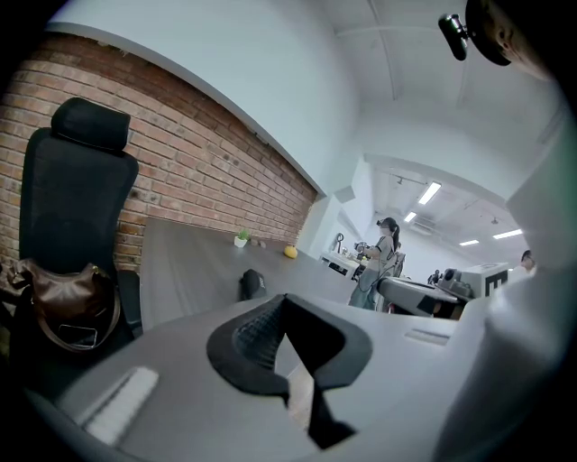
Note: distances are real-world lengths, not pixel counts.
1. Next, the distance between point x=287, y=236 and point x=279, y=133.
99.2 centimetres
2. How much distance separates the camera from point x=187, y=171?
58.2 centimetres
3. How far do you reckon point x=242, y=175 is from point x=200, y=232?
43.8 centimetres
